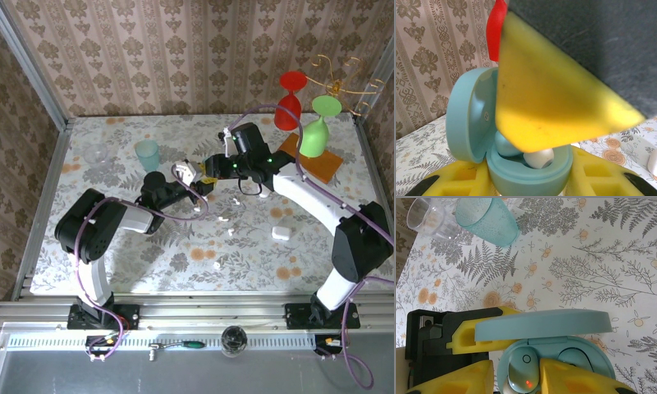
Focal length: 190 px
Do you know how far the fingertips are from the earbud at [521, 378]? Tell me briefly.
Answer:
Distance is 0.5 cm.
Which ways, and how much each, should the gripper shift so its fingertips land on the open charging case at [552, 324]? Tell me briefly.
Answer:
Head 1.2 cm to the right, 3.5 cm up and 1.5 cm back.
